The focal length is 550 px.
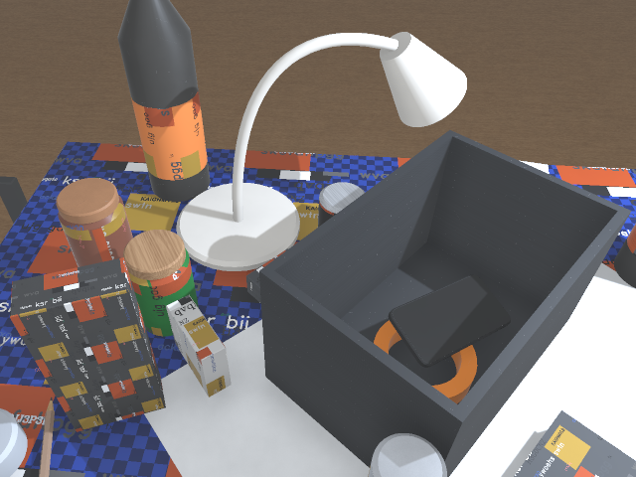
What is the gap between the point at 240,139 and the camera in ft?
2.139

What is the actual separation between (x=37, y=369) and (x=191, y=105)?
368 mm

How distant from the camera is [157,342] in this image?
619mm

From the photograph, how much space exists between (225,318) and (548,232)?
0.373 meters

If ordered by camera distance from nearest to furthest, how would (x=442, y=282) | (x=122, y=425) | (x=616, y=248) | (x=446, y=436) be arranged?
(x=446, y=436) → (x=122, y=425) → (x=442, y=282) → (x=616, y=248)

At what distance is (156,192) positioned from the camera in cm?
79.6

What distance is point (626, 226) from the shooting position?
787mm

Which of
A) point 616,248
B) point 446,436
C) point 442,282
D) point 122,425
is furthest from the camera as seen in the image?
point 616,248

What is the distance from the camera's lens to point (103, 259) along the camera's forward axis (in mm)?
619

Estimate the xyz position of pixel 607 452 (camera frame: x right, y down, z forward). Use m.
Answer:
(0.262, 0.194, 0.518)

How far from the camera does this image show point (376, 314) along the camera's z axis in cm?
65.6

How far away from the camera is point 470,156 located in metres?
0.627

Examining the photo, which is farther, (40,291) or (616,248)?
(616,248)

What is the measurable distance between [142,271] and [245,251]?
177mm

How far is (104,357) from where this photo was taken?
475 mm

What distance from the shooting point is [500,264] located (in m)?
0.680

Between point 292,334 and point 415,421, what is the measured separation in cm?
13.0

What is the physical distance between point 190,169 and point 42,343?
1.240ft

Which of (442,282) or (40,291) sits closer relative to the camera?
(40,291)

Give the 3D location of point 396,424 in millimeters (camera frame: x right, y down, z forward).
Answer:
(62, 150, 448)

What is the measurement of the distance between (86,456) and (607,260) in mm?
661

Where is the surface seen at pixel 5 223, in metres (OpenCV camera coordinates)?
(-1.232, -0.061, 2.100)

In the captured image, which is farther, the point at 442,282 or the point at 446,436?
the point at 442,282
